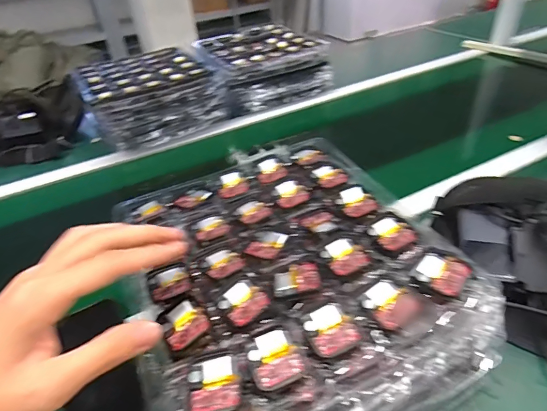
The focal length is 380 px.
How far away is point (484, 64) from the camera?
121.1 cm

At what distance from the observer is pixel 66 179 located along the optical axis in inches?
29.78

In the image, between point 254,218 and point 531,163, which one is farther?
point 531,163

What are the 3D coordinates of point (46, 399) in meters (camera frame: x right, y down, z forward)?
(-0.126, 0.108, 0.213)

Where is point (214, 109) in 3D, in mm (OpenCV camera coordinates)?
(-134, -215, 865)

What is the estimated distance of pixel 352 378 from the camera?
0.266 m

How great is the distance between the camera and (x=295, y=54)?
3.011 ft

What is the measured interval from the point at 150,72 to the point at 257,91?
24.0cm

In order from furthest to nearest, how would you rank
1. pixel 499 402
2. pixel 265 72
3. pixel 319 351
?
1. pixel 265 72
2. pixel 499 402
3. pixel 319 351

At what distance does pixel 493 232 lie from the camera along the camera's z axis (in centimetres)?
46.7

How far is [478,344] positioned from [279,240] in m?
0.191

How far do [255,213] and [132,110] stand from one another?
0.499 metres

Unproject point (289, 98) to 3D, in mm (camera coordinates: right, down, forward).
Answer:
(40, -262, 938)

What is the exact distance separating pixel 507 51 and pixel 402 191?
703 mm

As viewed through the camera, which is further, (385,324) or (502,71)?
(502,71)

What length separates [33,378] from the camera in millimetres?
214

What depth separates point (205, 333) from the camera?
11.09 inches

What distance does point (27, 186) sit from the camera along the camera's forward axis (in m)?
0.742

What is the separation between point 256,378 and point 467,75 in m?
1.254

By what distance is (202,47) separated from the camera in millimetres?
999

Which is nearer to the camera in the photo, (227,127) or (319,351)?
(319,351)

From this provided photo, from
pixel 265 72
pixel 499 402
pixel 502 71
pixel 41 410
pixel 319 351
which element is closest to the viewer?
pixel 41 410

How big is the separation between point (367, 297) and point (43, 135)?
2.788 feet
